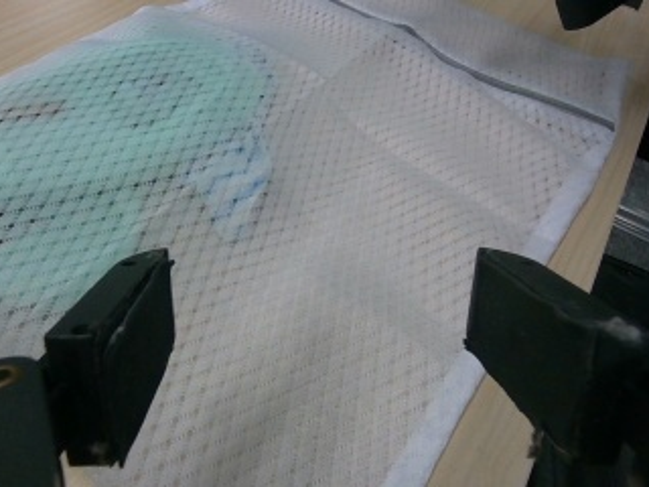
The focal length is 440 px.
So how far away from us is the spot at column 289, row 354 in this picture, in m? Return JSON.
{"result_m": 0.168}
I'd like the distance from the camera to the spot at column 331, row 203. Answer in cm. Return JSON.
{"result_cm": 21.7}
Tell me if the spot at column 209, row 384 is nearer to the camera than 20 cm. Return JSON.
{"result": true}
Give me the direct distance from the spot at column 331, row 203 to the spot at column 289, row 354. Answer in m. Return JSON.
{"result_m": 0.081}
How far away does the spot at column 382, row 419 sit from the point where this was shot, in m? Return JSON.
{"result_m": 0.160}
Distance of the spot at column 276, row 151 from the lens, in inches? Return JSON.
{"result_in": 8.9}
